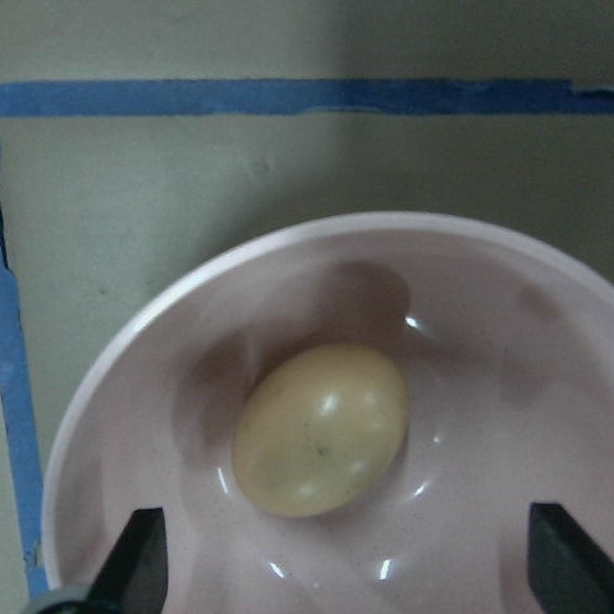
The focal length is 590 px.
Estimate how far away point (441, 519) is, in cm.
19.4
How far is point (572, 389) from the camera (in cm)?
15.7
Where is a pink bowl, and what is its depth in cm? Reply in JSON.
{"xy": [553, 397], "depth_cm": 16.5}
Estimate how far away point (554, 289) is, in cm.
13.4
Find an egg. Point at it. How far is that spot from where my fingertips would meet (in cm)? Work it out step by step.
Where the fingertips would meet: at (342, 522), depth ≈ 16.0 cm
Egg: at (322, 422), depth ≈ 16.5 cm
Forward = object depth - fingertip depth = 16.5 - 16.0 = 0.5 cm
Right of the fingertips ≈ -0.5 cm
Down from the fingertips ≈ -2.6 cm
Straight-line distance = √(forward² + right² + down²) = √(0.5² + (-0.5)² + (-2.6)²) = 2.7 cm
